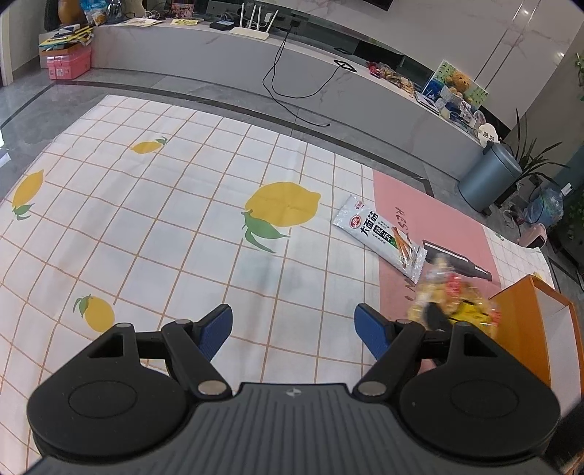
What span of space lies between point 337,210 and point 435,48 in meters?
1.496

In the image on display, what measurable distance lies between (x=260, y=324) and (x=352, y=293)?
0.110 metres

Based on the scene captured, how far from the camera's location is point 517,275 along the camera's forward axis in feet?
1.470

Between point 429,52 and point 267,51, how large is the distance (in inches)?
36.08

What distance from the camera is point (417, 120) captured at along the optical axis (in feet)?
4.108

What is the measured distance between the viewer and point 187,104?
1.084 meters

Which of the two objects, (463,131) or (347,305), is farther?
(463,131)

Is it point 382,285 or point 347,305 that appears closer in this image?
point 347,305

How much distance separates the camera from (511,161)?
110.6 centimetres

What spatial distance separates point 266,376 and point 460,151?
1.648 metres

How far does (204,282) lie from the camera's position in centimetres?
24.9

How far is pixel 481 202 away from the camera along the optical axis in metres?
1.337

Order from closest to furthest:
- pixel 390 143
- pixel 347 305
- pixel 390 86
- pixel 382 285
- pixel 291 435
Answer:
pixel 291 435 < pixel 347 305 < pixel 382 285 < pixel 390 86 < pixel 390 143

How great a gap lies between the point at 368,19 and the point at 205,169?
1.424m

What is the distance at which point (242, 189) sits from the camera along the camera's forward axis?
32.8 cm

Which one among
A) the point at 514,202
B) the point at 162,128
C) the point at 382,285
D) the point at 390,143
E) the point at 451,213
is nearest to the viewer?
the point at 382,285

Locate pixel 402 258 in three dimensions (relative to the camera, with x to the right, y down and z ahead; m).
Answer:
(0.142, 0.018, 0.335)

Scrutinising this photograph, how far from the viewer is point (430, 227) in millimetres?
414

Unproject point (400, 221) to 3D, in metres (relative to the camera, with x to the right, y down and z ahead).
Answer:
(0.164, -0.036, 0.393)

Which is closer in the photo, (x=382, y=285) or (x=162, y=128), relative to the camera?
(x=382, y=285)

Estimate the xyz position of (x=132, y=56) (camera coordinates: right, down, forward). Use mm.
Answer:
(-918, -1071, 1072)

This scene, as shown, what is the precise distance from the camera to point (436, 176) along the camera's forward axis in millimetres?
1413

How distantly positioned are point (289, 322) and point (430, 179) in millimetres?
1418
